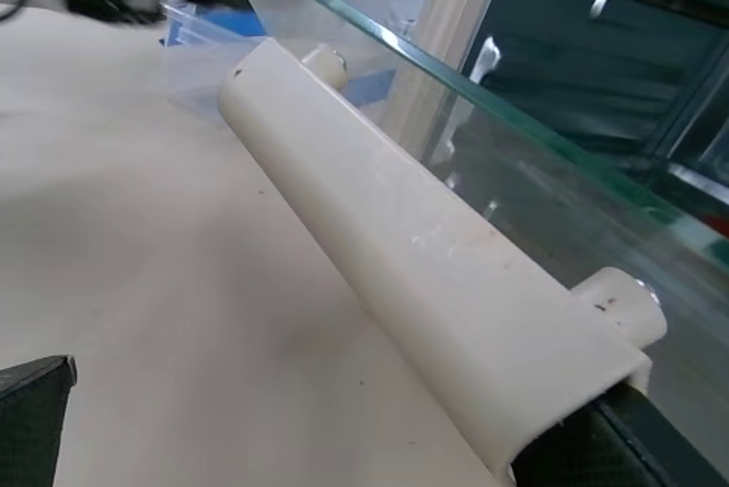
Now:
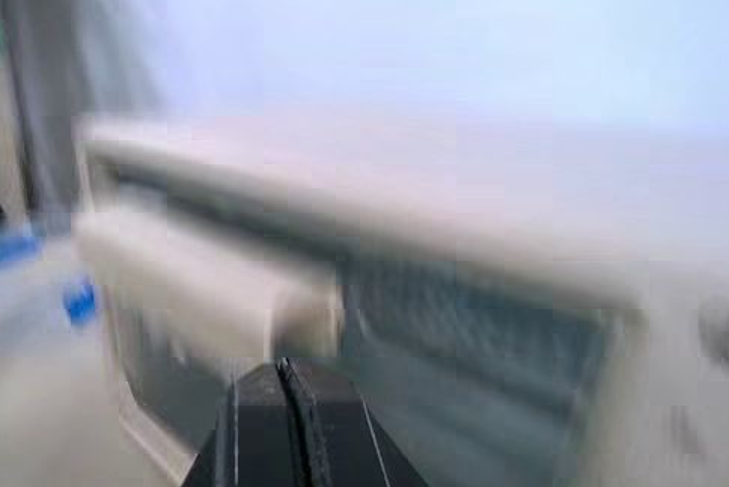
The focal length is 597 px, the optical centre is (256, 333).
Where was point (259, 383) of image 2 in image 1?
on the gripper
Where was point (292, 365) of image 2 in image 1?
on the gripper
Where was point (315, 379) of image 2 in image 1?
on the gripper
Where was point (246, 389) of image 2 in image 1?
on the gripper
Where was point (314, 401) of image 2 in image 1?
on the gripper
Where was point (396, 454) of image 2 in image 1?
on the gripper
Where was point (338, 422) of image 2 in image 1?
on the gripper
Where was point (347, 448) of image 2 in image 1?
on the gripper
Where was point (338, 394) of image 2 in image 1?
on the gripper
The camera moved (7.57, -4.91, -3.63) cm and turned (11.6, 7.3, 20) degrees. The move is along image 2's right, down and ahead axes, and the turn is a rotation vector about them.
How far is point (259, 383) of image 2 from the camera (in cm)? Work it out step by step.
In image 1: it moves with the camera, so can't triangulate
Estimated depth ≈ 8.7 cm
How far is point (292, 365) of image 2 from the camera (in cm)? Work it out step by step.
In image 1: it moves with the camera, so can't triangulate
Estimated depth ≈ 9.2 cm
